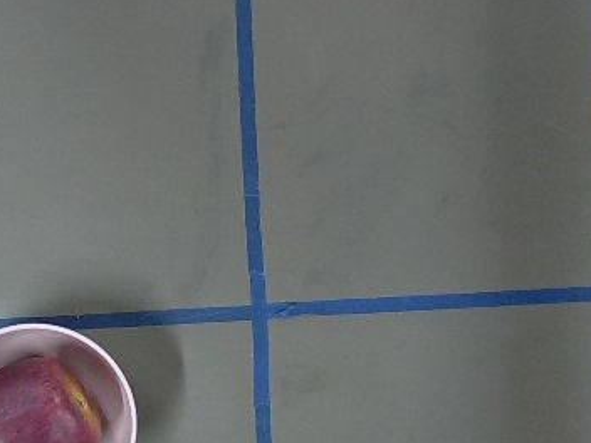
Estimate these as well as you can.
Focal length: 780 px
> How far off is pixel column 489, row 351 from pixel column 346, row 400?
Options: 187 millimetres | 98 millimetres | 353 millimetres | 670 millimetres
98 millimetres
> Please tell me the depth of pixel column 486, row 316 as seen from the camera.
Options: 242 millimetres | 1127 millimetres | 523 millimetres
523 millimetres
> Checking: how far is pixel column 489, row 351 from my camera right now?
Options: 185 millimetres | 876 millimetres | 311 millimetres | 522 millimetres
522 millimetres
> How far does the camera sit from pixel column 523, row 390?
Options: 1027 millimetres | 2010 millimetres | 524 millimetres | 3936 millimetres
524 millimetres
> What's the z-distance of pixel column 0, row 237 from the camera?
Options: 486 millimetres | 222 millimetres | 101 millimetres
486 millimetres
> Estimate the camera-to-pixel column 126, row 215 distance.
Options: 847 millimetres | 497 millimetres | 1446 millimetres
497 millimetres
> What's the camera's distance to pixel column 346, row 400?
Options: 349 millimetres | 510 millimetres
510 millimetres
